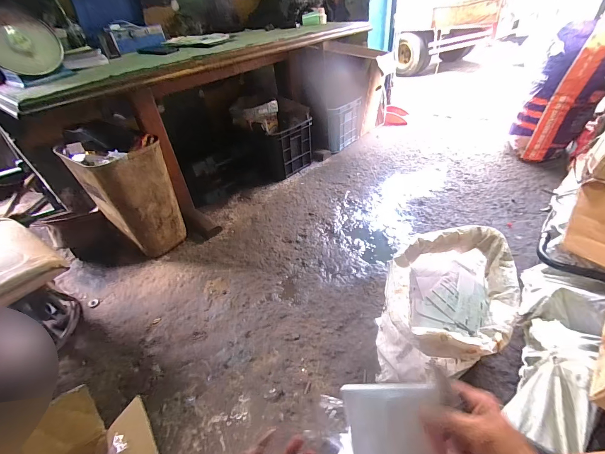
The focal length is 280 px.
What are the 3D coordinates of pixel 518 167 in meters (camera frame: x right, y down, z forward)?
(1.263, -0.346, 1.667)

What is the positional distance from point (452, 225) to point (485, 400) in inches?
44.84

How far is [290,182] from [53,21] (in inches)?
46.87

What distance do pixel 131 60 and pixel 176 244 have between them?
763 millimetres

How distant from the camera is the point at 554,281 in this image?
86.2cm

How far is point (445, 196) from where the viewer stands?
1.526 metres

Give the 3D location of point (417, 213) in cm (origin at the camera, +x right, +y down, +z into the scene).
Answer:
(58.4, -6.8, 144.0)

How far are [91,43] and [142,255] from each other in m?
0.869

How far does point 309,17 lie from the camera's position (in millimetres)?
1501

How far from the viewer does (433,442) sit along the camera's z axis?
0.346m

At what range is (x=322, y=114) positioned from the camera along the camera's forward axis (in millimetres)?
1801

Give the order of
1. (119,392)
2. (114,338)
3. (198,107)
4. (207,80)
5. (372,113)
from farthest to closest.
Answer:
(372,113)
(198,107)
(207,80)
(114,338)
(119,392)

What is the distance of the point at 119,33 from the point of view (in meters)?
1.071

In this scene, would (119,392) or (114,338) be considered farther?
(114,338)

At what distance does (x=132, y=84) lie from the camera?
87.5 centimetres

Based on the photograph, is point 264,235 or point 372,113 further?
point 372,113

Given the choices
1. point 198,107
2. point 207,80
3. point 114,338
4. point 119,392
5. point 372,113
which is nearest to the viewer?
point 119,392

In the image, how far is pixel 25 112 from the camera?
70.2cm

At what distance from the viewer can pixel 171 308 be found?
3.657ft

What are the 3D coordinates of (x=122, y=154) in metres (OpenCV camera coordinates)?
(-0.631, -0.254, 0.998)

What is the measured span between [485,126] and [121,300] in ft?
8.052

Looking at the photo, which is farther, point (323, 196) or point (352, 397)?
point (323, 196)

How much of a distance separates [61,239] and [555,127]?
251.5cm
